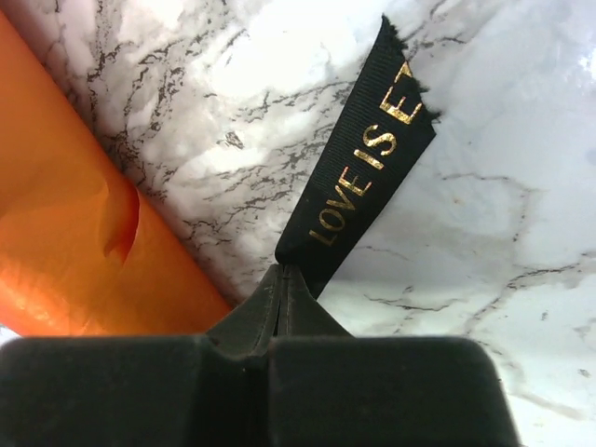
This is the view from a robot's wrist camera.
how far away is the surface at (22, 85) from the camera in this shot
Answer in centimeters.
10.7 cm

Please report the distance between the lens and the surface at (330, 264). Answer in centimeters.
13.8 cm

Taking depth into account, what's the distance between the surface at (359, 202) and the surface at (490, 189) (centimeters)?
3.7 cm

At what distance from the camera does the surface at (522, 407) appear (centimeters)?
14.6 cm

